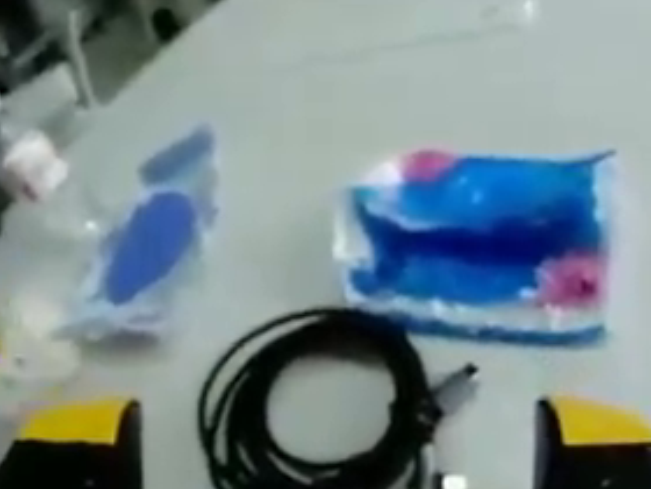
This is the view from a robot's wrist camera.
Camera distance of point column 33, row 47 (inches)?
About 153.5 inches from the camera.
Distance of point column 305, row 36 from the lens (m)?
Somewhere near 0.571 meters.
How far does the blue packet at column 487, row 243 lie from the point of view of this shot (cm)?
21.8 centimeters.
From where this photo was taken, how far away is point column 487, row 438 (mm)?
Roughly 175 millimeters from the viewpoint.
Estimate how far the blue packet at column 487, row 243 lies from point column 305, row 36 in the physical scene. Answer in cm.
I'd say 44.7 centimeters.
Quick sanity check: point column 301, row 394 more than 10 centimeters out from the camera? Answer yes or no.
Yes
